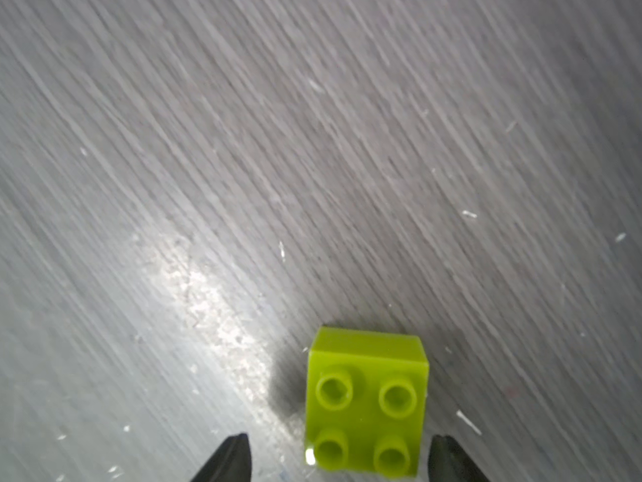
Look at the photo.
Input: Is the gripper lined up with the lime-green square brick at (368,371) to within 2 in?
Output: Yes
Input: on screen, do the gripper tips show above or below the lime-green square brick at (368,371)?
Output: Below
